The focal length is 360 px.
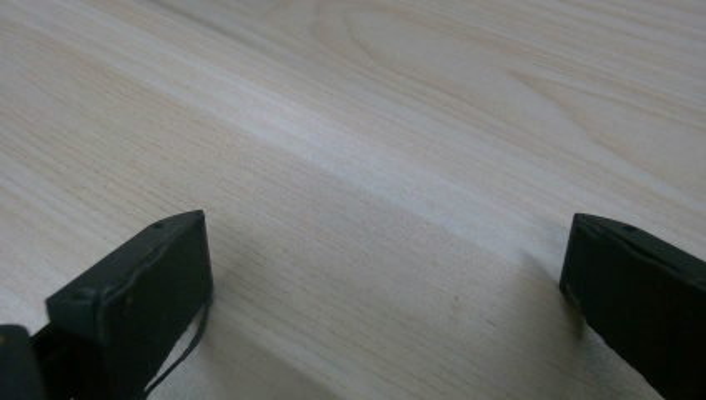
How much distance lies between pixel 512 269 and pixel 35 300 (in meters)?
0.130

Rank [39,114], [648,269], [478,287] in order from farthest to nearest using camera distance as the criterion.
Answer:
[39,114] → [478,287] → [648,269]

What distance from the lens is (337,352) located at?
0.299 ft

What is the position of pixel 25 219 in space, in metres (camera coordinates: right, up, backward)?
(-0.098, -0.006, -0.107)

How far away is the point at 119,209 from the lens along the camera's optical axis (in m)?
0.109

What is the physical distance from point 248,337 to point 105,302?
0.147 feet

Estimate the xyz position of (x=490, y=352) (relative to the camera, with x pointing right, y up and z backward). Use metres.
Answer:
(0.035, -0.039, -0.091)

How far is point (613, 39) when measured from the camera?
5.60 inches

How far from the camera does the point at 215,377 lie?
0.089 meters

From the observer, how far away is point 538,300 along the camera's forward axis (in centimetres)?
9.7

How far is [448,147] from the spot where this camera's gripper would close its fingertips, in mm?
34

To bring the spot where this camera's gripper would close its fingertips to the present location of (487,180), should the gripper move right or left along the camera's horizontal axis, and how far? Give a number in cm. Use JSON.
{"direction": "right", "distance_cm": 3.3}

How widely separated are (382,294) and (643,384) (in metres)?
0.066

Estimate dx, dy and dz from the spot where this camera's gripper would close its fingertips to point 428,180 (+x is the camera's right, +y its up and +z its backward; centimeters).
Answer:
(1.5, 1.2, -0.1)

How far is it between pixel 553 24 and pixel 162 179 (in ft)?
0.523

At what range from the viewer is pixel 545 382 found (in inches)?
3.45

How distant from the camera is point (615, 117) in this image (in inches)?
4.91

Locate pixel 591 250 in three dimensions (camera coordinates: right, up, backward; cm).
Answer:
(4.9, -1.0, -7.3)

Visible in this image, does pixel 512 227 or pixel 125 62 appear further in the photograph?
pixel 125 62

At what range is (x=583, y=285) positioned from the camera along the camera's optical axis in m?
0.077

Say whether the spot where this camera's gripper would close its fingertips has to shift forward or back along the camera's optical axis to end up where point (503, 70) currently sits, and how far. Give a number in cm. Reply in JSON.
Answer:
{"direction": "forward", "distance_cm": 2.2}

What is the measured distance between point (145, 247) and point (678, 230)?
14.0 centimetres

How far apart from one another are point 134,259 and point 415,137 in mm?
88

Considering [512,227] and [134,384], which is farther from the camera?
[512,227]

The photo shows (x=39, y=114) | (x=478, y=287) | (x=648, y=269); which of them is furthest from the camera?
(x=39, y=114)

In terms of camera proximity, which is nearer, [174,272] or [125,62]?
[174,272]

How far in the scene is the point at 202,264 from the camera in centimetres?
8.2
